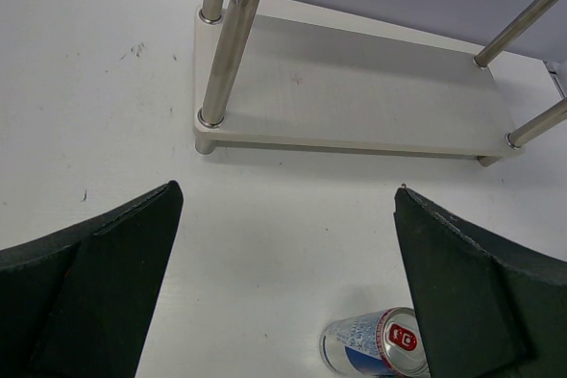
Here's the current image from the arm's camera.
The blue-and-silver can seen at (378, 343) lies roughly 9 inches from the fingertips.
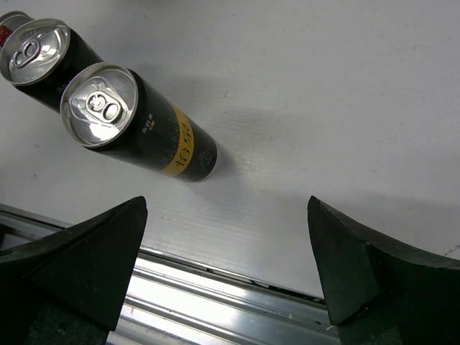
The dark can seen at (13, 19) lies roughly 9 inches from the fingertips.
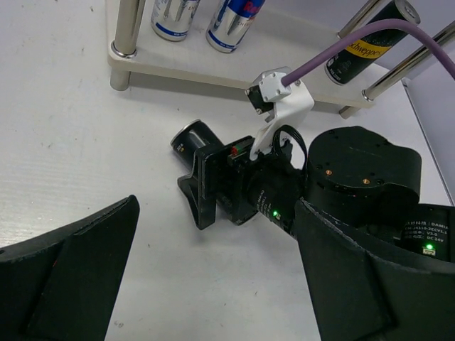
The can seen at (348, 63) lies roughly 18 inches from the fingertips.
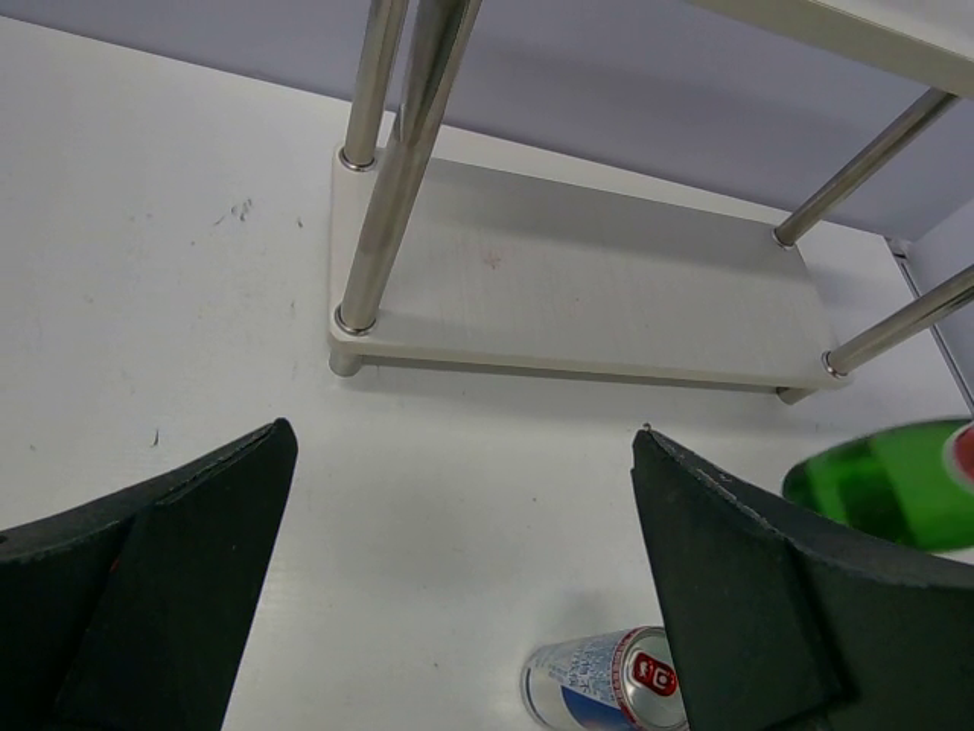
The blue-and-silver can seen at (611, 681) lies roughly 9 inches from the fingertips.
